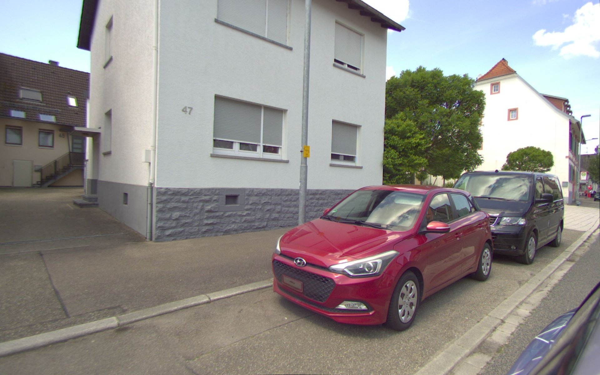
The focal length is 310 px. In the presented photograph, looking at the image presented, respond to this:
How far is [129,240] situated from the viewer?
6494 millimetres

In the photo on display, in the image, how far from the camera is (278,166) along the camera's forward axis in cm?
847

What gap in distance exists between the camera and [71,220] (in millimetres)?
8447

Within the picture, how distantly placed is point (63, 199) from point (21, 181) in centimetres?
1245

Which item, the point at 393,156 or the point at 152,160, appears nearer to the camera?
the point at 152,160

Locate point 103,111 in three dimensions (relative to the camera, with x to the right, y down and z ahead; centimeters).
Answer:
(-666, -242, 1075)

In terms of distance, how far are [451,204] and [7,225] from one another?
9.72m

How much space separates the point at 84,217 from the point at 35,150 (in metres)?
18.6

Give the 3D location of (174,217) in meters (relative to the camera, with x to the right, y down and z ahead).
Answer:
(-2.61, 0.70, 6.66)

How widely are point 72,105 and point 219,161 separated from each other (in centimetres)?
2353

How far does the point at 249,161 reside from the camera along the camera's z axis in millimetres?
7905

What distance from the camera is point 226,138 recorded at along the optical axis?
301 inches

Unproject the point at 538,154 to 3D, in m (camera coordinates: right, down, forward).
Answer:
(19.95, -2.32, 25.46)

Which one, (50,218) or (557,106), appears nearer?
(50,218)

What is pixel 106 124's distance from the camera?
10716 mm

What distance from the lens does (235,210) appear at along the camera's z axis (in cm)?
762

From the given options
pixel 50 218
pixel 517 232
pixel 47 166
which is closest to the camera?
pixel 517 232

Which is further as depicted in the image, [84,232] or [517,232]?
[84,232]

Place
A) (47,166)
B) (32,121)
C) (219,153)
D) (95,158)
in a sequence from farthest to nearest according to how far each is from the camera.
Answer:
(47,166), (32,121), (95,158), (219,153)

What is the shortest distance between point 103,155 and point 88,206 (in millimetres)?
1831

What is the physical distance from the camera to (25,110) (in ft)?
70.2

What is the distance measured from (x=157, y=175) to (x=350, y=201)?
4123 mm

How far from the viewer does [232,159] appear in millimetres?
7579
